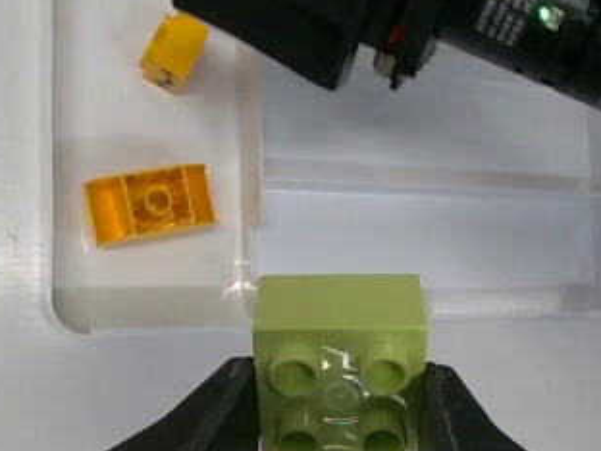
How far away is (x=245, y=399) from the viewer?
132 mm

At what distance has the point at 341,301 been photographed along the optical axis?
14.1 cm

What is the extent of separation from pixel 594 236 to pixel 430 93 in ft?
0.532

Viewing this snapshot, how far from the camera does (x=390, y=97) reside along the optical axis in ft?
1.581

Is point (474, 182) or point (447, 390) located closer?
point (447, 390)

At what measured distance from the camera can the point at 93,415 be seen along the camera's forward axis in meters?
0.399

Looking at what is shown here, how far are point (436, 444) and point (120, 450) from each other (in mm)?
42

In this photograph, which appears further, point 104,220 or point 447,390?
point 104,220

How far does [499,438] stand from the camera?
9.8cm

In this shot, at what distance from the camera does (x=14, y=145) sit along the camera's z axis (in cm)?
40.1

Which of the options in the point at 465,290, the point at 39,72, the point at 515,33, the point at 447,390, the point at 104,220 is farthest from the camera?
the point at 465,290

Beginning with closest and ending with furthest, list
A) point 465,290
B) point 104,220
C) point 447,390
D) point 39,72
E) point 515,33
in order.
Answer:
point 447,390 < point 515,33 < point 104,220 < point 39,72 < point 465,290

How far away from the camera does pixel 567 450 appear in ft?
1.672

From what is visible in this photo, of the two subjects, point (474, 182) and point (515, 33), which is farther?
point (474, 182)

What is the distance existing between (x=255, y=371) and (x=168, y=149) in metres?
0.304

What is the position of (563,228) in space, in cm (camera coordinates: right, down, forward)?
(18.6, 0.2, 52.3)

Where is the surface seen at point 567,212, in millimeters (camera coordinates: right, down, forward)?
(189, -9, 525)

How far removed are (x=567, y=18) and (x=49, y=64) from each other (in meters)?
0.262

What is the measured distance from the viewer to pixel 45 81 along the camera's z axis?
1.341 ft

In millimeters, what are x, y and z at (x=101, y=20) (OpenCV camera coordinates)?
(-105, -108, 423)

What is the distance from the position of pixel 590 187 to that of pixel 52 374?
0.379 m

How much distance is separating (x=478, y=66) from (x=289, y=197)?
0.165 meters

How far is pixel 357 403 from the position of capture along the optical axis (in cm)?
14.0
